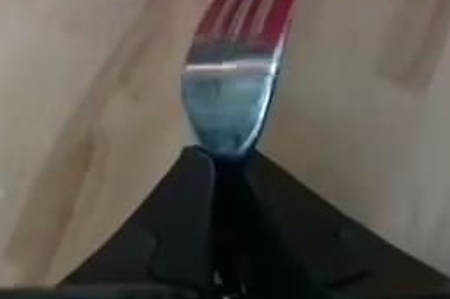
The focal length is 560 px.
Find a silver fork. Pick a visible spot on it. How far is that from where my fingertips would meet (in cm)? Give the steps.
Where the fingertips would meet: pixel (223, 171), depth ≈ 11.0 cm
Silver fork: pixel (233, 58), depth ≈ 11.1 cm
Forward = object depth - fingertip depth = 11.1 - 11.0 = 0.1 cm
Right of the fingertips ≈ 0.2 cm
Down from the fingertips ≈ -2.2 cm
Distance = sqrt(forward^2 + right^2 + down^2) = sqrt(0.1^2 + 0.2^2 + (-2.2)^2) = 2.2 cm
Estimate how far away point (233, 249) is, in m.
0.09
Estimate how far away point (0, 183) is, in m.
0.12
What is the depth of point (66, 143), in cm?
12.0
